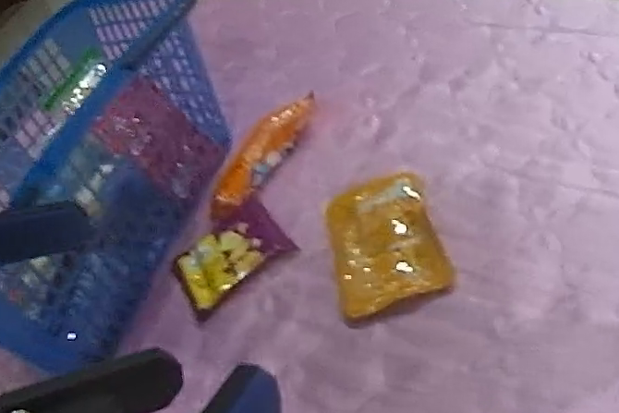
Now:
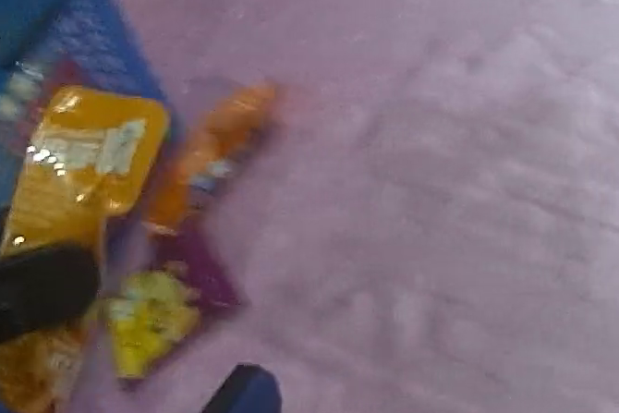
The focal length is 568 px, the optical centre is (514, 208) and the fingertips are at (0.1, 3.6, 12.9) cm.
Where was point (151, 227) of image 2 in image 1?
[222, 199]
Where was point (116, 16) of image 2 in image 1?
[193, 45]
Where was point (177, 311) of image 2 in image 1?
[243, 256]
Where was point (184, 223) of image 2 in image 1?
[246, 197]
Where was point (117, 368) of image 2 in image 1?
[194, 302]
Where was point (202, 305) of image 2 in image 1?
[267, 250]
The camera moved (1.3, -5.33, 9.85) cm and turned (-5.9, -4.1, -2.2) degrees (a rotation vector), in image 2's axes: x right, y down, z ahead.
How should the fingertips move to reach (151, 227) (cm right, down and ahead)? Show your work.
Match in image 1: (222, 199)
Lens distortion: too large to triangulate
Estimated depth ≈ 22.4 cm
Right of the camera ≈ -16.8 cm
Down from the camera ≈ 0.9 cm
Offset = (right, down, depth) - fingertips = (-16.8, 0.9, 22.4) - (0.1, 3.6, 12.9) = (-16.9, -2.7, 9.5) cm
Between the fingers? no
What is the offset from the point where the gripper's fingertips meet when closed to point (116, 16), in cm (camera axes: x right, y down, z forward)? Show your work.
Match in image 1: (193, 45)
Lens distortion: too large to triangulate
Estimated depth ≈ 20.6 cm
Right of the camera ≈ -18.6 cm
Down from the camera ≈ -9.0 cm
Offset = (right, down, depth) - fingertips = (-18.6, -9.0, 20.6) - (0.1, 3.6, 12.9) = (-18.7, -12.6, 7.7) cm
Between the fingers? no
